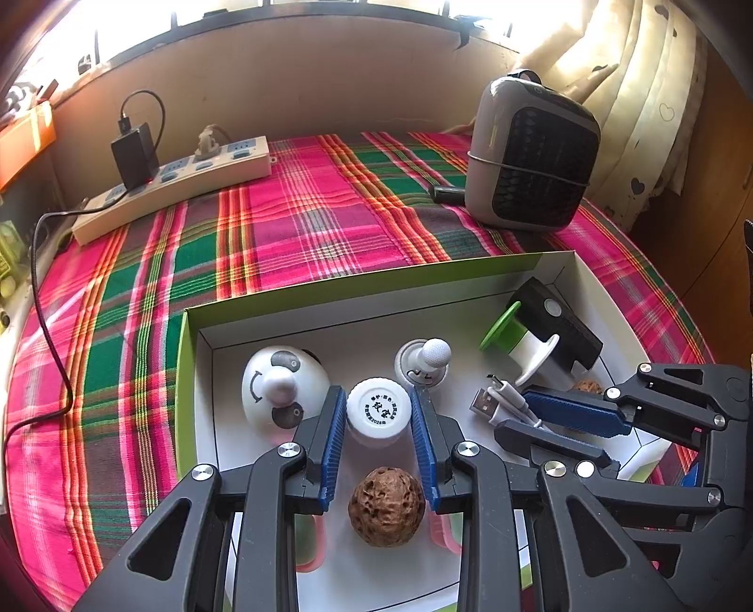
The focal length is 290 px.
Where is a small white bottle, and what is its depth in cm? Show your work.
Location: (379, 412)
Opposite edges: (377, 377), (381, 447)
Span in pixels = √((381 − 377)² + (447 − 377)²) = 70 px
Physical span ≈ 2.8 cm
Distance from the camera = focal length × physical span / span in pixels = 290 × 2.8 / 70 = 11.6 cm
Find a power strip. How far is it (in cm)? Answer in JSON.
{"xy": [179, 184], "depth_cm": 21.5}
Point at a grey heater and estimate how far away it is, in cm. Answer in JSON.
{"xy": [537, 156], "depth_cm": 16.5}
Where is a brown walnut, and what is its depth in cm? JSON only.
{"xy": [386, 506], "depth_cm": 8.0}
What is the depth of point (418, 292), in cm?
15.0
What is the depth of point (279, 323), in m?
0.137
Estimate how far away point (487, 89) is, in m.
0.149
